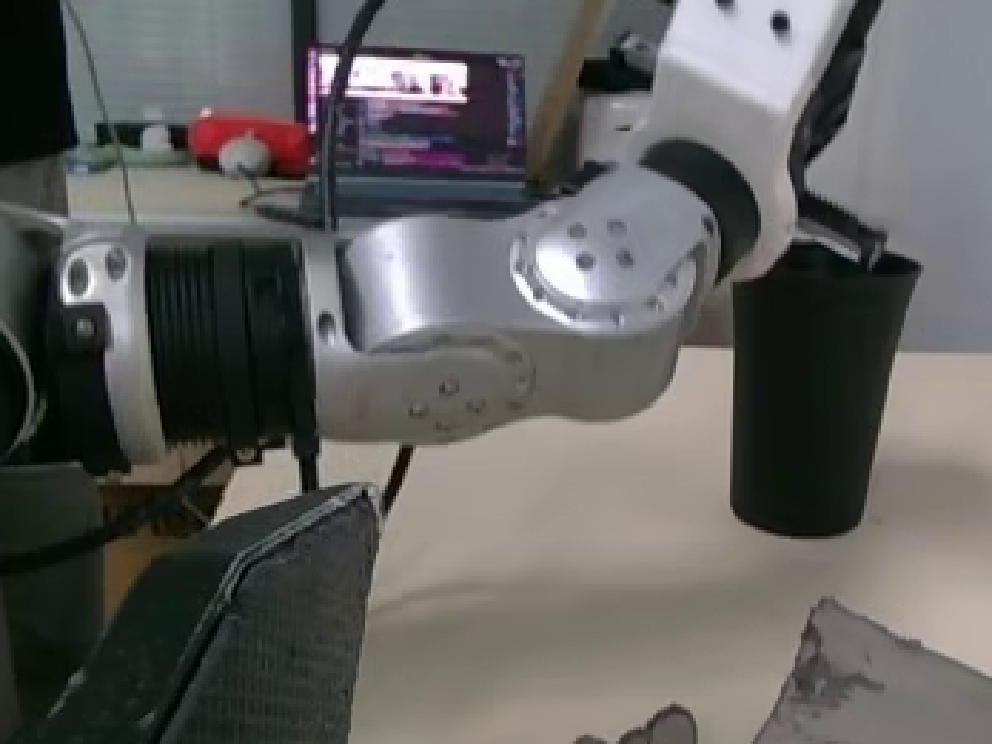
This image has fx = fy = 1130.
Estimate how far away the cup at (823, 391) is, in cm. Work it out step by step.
Physical size ≈ 6.9 cm
Edge pixels: (735, 371), (885, 406)
Size in pixels = √((885 - 735)² + (406 - 371)²) = 154 px
Distance = focal length × physical size / size in pixels = 1130 × 6.9 / 154 = 50.6 cm
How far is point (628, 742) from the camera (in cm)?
30.1
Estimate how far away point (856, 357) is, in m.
0.480
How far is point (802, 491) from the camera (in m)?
0.500
